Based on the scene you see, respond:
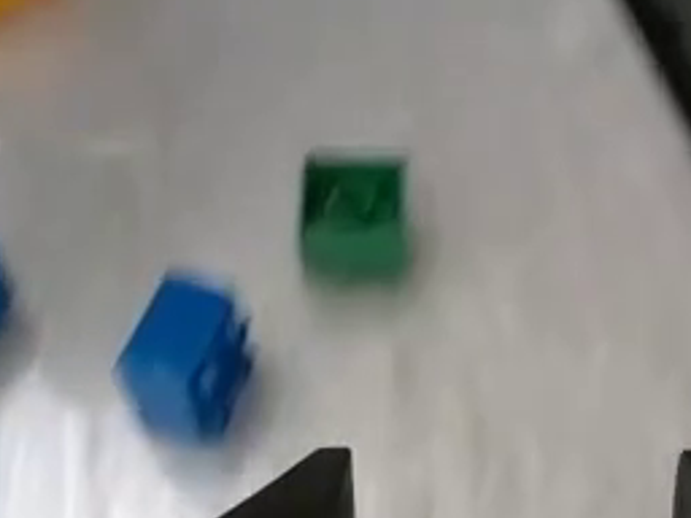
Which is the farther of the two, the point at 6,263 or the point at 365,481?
the point at 6,263

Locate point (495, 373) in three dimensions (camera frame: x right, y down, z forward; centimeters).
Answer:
(4.4, 3.4, 25.3)

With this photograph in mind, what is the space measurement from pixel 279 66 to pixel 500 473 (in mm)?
184

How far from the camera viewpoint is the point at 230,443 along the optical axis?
0.240 m

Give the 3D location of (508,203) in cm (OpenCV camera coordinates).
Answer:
(5.6, -1.8, 29.6)

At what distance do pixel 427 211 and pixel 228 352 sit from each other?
9.5cm

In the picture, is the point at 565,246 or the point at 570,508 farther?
the point at 565,246

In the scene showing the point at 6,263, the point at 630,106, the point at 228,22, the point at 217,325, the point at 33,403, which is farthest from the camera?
the point at 228,22

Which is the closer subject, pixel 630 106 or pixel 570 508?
pixel 570 508

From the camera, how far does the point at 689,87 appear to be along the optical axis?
33.4 centimetres

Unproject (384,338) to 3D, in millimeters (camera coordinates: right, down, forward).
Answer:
(12, 24, 261)

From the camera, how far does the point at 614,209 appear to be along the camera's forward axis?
294 millimetres

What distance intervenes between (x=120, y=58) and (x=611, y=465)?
0.235 meters

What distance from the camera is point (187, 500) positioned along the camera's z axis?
22.9 cm

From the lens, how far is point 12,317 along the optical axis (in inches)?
10.57

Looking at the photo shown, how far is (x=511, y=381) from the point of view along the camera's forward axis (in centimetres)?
25.1

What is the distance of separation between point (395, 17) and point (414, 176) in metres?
0.090

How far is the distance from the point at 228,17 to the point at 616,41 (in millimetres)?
156

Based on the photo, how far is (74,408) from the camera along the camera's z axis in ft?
0.812

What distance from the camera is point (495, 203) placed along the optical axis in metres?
0.296

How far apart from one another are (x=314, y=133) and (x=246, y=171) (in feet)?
0.096

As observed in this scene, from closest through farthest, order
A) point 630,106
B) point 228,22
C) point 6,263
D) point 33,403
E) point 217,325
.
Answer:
1. point 217,325
2. point 33,403
3. point 6,263
4. point 630,106
5. point 228,22

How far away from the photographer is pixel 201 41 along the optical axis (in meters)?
0.352
